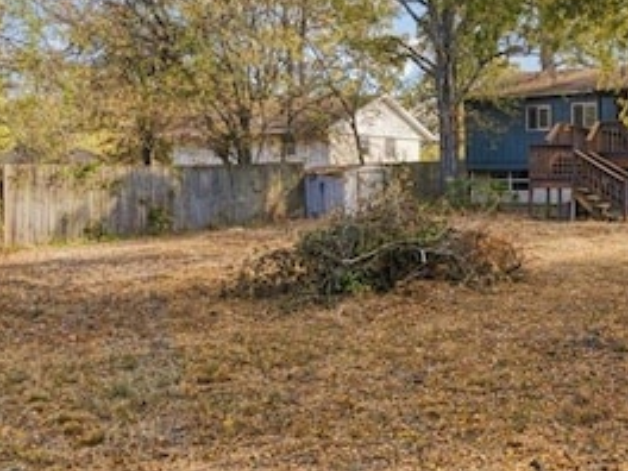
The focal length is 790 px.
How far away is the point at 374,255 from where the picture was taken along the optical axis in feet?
25.9

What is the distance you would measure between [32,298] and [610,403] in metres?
6.70

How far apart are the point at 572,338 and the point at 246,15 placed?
56.2ft

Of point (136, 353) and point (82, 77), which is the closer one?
point (136, 353)

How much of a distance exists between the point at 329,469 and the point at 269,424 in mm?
773

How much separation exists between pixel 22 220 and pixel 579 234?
33.8 feet

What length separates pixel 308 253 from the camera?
8.15m

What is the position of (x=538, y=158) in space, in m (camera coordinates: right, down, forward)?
(5.75, -1.97, 19.52)

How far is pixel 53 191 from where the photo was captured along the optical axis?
16443 mm

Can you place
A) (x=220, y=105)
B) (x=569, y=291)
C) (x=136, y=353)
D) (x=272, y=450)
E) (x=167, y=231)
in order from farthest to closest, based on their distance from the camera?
(x=220, y=105), (x=167, y=231), (x=569, y=291), (x=136, y=353), (x=272, y=450)

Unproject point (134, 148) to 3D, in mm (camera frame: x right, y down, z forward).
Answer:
(-4644, -2386, 22596)

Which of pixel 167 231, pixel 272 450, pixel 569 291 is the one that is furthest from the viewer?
pixel 167 231

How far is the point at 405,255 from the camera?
809cm

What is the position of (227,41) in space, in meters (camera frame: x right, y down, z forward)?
(-2.12, -5.00, 20.89)

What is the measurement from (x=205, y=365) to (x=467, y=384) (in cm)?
184

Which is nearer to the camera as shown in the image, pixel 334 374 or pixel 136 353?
pixel 334 374

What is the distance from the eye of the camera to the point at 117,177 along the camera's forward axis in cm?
1758

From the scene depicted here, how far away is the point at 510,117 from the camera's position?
2529cm

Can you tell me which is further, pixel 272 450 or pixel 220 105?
pixel 220 105

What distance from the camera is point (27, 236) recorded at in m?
16.1

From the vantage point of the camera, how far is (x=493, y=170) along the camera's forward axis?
26.1 metres

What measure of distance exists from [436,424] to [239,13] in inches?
723

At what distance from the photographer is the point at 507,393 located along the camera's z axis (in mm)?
4376
